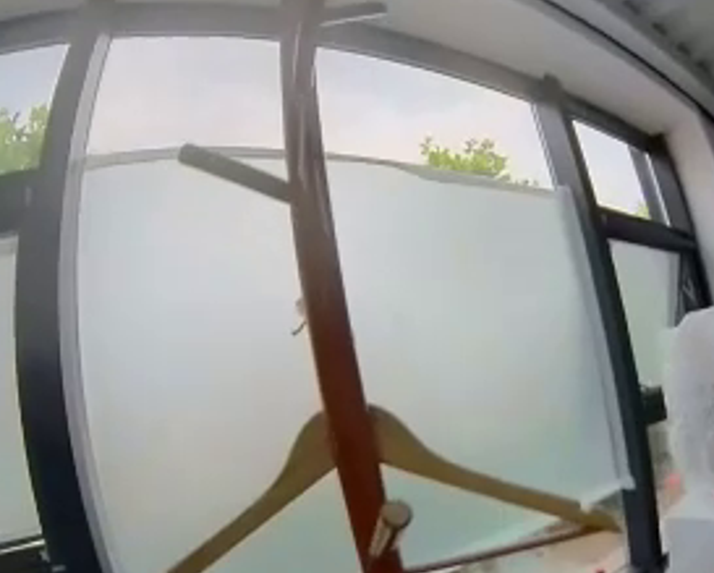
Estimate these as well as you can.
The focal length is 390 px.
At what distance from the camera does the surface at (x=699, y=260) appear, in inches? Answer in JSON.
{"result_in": 66.1}
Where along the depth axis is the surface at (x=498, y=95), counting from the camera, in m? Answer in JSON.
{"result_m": 1.655}
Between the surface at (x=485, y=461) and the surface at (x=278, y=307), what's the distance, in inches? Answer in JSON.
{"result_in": 28.5}
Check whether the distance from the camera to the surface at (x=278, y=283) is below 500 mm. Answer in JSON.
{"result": false}
